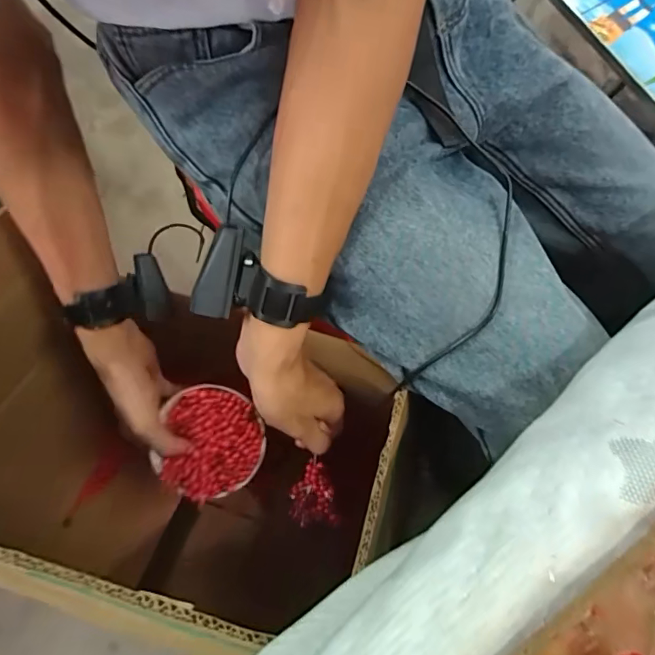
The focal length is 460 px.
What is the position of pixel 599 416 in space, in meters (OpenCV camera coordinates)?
(0.133, 0.042, 0.226)

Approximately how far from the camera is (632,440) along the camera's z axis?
208 mm

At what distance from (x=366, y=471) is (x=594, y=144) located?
492 millimetres

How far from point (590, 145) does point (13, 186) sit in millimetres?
507

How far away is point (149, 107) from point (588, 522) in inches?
15.38

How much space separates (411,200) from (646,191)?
0.27 m

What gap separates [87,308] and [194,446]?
0.544 ft

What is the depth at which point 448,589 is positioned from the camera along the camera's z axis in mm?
206

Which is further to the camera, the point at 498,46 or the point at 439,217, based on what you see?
the point at 498,46

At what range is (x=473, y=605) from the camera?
0.20 meters

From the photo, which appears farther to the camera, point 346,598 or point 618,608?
point 346,598

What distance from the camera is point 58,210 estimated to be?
39.5 cm

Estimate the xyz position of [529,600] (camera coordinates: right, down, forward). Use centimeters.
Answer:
(8.1, 10.7, 19.3)

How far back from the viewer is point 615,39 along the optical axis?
45.1 centimetres

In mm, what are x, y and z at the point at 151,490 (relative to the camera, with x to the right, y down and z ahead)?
(-275, 250, 766)

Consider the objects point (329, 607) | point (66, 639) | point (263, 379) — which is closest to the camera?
point (329, 607)

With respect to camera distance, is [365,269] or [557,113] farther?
[557,113]

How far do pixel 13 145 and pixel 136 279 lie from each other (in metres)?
0.15

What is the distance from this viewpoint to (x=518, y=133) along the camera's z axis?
1.322 ft

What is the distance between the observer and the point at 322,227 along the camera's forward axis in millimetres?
314

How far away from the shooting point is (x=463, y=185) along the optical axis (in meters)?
0.38

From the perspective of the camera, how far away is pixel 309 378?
1.254 ft

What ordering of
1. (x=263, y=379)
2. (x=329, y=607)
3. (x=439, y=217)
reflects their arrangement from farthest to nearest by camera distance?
(x=263, y=379) → (x=439, y=217) → (x=329, y=607)
